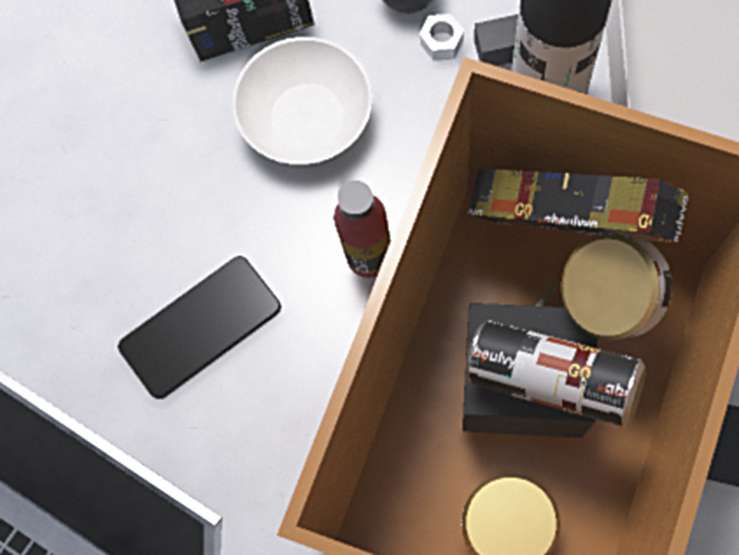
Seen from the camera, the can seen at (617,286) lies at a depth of 73.7 cm.
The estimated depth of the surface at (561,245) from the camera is 90.4 cm.
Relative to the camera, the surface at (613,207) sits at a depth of 71.3 cm.
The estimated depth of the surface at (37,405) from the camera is 68.1 cm.
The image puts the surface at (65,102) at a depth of 100.0 cm.
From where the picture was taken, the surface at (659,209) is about 69.2 cm away.
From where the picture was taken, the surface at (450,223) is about 89.4 cm away.
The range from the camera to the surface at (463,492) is 83.8 cm.
